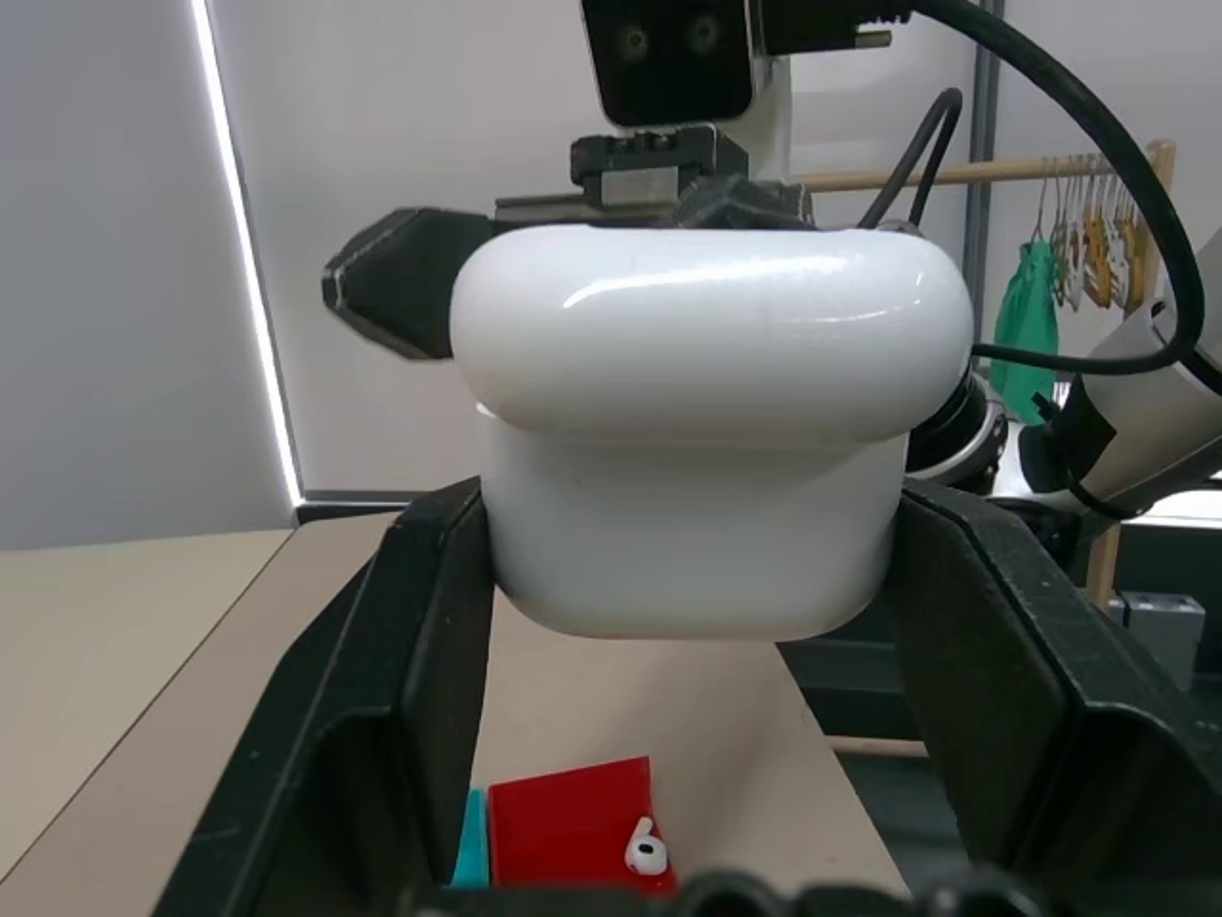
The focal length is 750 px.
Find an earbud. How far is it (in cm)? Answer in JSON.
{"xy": [646, 851], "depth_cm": 30.8}
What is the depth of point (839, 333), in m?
0.070
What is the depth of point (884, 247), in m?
0.074
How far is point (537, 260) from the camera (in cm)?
7.4
